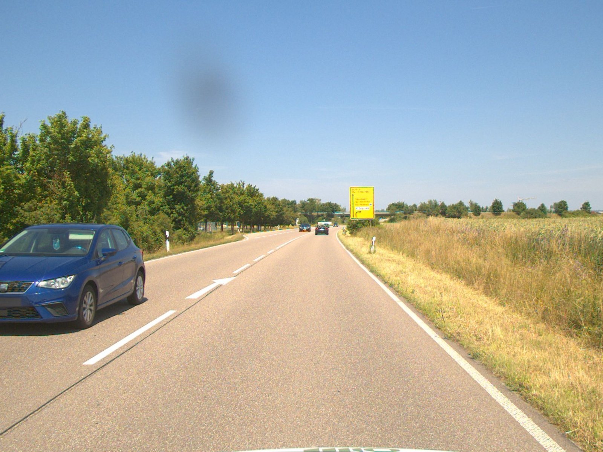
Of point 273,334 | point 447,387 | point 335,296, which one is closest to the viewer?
point 447,387

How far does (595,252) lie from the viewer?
1379 cm

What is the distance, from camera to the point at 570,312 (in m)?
9.92

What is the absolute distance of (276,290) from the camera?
14.0m

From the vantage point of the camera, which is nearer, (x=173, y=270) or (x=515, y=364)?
(x=515, y=364)

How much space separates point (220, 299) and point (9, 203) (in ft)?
43.3

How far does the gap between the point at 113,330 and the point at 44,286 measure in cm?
151

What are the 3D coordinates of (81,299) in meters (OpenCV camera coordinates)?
(-3.31, 1.05, 9.30)

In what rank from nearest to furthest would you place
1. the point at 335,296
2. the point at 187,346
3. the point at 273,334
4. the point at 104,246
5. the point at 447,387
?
the point at 447,387, the point at 187,346, the point at 273,334, the point at 104,246, the point at 335,296

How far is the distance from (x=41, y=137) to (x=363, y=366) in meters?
19.5

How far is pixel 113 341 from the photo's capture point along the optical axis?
7.85 m

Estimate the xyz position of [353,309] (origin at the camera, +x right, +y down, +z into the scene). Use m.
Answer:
(0.94, 1.44, 10.92)

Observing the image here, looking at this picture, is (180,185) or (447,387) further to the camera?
(180,185)

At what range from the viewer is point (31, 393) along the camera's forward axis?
5.53m

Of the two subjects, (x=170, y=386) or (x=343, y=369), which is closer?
(x=170, y=386)

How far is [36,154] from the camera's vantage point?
73.3 feet

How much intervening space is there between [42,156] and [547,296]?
58.8ft

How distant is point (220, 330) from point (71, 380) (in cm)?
295

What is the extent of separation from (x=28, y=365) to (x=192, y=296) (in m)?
6.19

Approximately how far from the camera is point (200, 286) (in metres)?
14.6

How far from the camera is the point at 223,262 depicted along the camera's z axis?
23.3 metres

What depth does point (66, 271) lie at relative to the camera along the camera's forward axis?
9.46m

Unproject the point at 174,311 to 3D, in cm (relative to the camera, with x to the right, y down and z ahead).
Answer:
(-217, 139, 1049)
